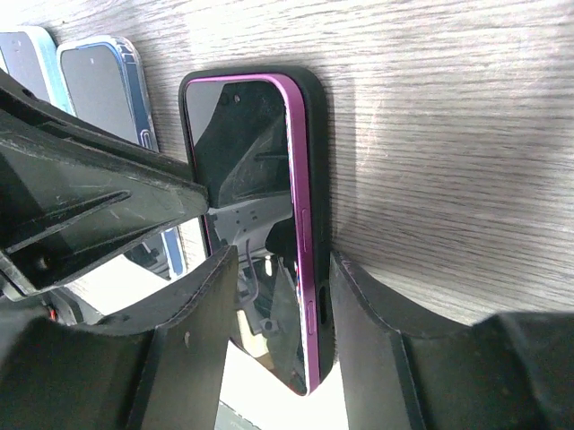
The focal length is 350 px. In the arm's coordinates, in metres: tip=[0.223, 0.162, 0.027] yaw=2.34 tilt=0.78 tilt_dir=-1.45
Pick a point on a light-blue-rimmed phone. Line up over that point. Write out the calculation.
Light-blue-rimmed phone: pixel (29, 60)
Going straight down, the gripper lands at: (281, 256)
Offset right in the image: about -0.213 m
Offset up in the image: about 0.074 m
Image right, in the arm's axes = (cos(yaw), sin(yaw)) = (cos(2.34), sin(2.34)) = (-0.696, 0.718)
Image up, in the arm's axes = (-sin(yaw), cos(yaw)) = (-0.718, -0.696)
Move = offset right * image right + offset up * image up = -0.213 * (-0.696, 0.718) + 0.074 * (-0.718, -0.696) = (0.095, -0.204) m
Goal = tip + move = (0.223, 0.162) + (0.095, -0.204) = (0.318, -0.042) m
Distance to move = sqrt(0.095^2 + (-0.204)^2) = 0.225 m
Lined up before the move (within 0.02 m)? 0.225 >= 0.02, so no
